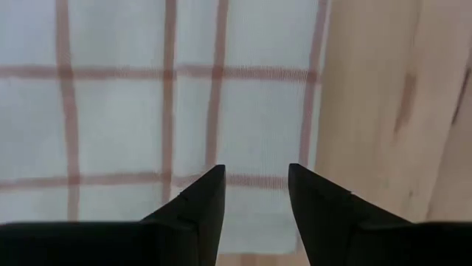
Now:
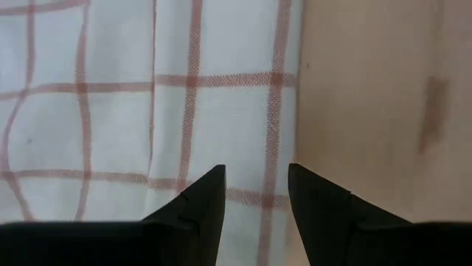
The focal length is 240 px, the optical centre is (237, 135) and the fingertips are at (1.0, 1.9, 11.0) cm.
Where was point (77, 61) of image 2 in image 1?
[57, 41]
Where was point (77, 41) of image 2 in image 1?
[55, 13]
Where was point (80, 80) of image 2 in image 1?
[62, 65]
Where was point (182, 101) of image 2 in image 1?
[206, 93]
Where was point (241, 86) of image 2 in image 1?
[273, 80]
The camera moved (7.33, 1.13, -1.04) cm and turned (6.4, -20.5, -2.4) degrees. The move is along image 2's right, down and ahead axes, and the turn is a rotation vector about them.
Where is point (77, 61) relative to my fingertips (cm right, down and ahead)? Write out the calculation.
In image 1: (57, 41)
Lens distortion: small
Corrected for the turn = (57, 41) rotated by (-6.4, 20.5, 2.4) degrees = (173, 79)
Disparity in x = 173 − 77 = 96 px
Pixels from centre = 173 − 237 = -64 px
Depth = (focal length × move right − pixels from centre × move ahead) ÷ disparity = (240 × 7.33 − (-64) × (-1.04)) ÷ 96 = (1759.2 − 66.56) ÷ 96 = 1692.64 ÷ 96 = 17.6 cm
Right of the camera ≈ -11.9 cm
Down from the camera ≈ -5.5 cm
Offset = (right, down, depth) − fingertips = (-11.9, -5.5, 17.6) − (1.0, 1.9, 11.0) = (-12.9, -7.4, 6.6) cm
If I closed now, would that point be between the fingertips? no
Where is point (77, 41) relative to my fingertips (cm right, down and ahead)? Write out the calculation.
In image 1: (55, 13)
Lens distortion: small
Corrected for the turn = (55, 13) rotated by (-6.4, 20.5, 2.4) degrees = (173, 57)
Disparity in x = 173 − 77 = 96 px
Pixels from centre = 173 − 237 = -64 px
Depth = (focal length × move right − pixels from centre × move ahead) ÷ disparity = (240 × 7.33 − (-64) × (-1.04)) ÷ 96 = (1759.2 − 66.56) ÷ 96 = 1692.64 ÷ 96 = 17.6 cm
Right of the camera ≈ -11.9 cm
Down from the camera ≈ -7.0 cm
Offset = (right, down, depth) − fingertips = (-11.9, -7.0, 17.6) − (1.0, 1.9, 11.0) = (-12.9, -8.9, 6.6) cm
If I closed now, would that point be between the fingertips? no
